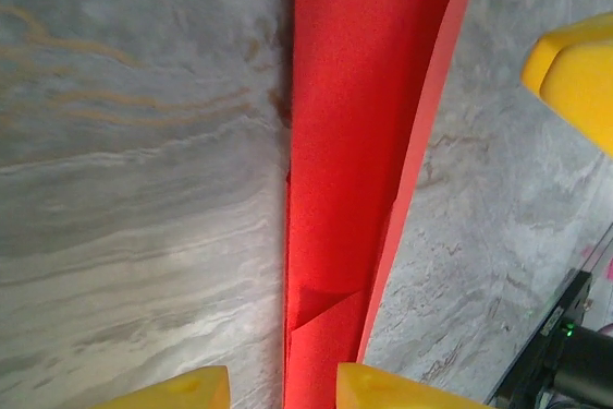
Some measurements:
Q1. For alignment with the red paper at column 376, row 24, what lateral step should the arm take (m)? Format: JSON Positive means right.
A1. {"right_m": 0.026}

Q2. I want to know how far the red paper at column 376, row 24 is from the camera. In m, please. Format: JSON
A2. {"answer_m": 0.117}

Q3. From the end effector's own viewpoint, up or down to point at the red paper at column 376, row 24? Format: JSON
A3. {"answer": "up"}

